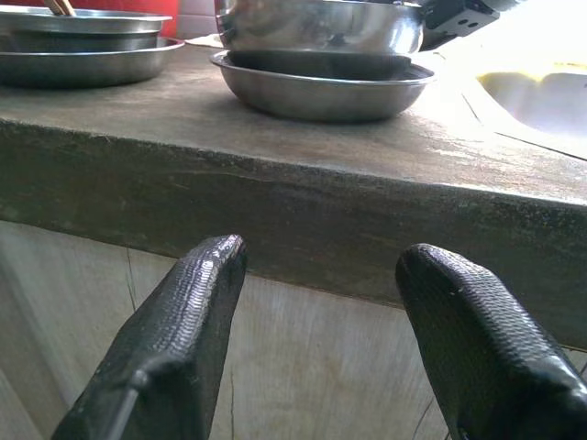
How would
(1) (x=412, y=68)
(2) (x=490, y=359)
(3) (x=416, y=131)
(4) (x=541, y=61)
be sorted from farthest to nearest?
(4) (x=541, y=61) > (1) (x=412, y=68) > (3) (x=416, y=131) > (2) (x=490, y=359)

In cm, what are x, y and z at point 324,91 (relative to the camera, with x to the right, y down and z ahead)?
(1.6, -7.4, 21.5)

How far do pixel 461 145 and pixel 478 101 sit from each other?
0.145 m

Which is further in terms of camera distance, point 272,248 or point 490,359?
point 272,248

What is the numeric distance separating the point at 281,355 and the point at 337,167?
0.178 meters

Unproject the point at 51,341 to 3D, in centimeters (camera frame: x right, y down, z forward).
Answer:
(-25.9, 12.9, 39.4)

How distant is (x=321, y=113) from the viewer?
235 mm

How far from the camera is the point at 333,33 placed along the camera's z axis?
216mm

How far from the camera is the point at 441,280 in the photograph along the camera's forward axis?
80mm

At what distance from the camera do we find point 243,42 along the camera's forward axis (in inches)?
9.29

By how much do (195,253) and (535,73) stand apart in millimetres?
663

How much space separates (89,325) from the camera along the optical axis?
0.355m

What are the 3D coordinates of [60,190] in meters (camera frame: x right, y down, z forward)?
(-0.150, -0.018, 0.236)

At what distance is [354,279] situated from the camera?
20.9 centimetres

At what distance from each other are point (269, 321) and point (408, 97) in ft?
0.603

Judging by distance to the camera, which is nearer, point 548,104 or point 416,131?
point 416,131

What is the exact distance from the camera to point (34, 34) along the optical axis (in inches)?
10.63

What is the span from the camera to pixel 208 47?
579 mm

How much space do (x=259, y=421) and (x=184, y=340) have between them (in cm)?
34.6

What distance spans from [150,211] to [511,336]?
0.205 metres

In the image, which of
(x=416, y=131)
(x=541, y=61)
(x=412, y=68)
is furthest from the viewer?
(x=541, y=61)

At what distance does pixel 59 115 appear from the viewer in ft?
0.766

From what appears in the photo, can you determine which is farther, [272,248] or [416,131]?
[416,131]
